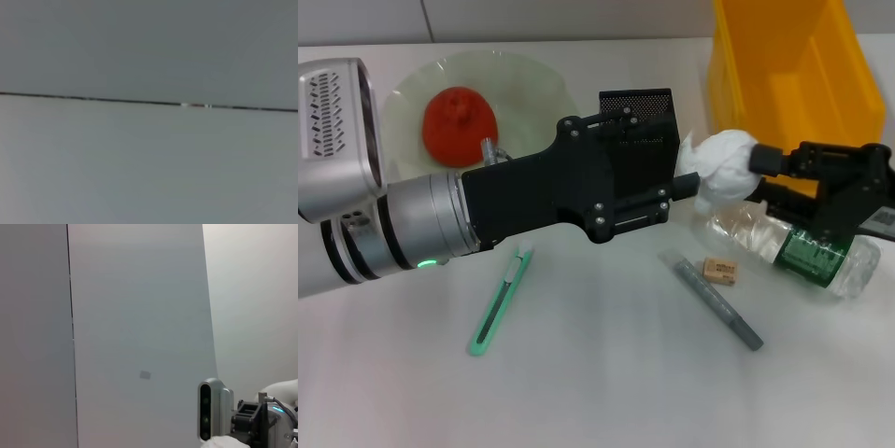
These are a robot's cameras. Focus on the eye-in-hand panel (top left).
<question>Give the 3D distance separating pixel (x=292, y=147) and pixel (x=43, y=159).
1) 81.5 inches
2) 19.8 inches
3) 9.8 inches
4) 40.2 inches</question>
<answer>2</answer>
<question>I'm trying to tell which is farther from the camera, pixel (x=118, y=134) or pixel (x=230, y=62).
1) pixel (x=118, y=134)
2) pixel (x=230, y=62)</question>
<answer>1</answer>
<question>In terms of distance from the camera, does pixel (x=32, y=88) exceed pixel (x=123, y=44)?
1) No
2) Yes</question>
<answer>2</answer>
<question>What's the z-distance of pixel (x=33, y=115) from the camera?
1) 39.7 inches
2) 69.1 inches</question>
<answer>1</answer>
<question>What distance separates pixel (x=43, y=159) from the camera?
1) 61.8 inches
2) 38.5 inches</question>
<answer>2</answer>
